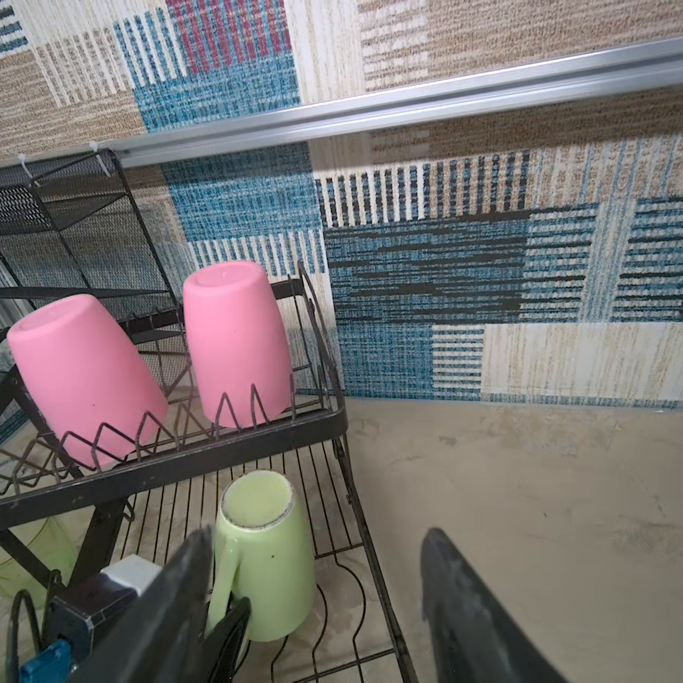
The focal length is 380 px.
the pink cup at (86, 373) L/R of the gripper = left
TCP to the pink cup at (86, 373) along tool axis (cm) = 16.6
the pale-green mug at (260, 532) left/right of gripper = left
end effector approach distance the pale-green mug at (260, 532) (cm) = 13.1
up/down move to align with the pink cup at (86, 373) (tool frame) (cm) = 5.2 down
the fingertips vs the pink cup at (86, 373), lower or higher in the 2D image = lower
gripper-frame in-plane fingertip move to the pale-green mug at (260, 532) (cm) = 4.3 left, then 15.7 down
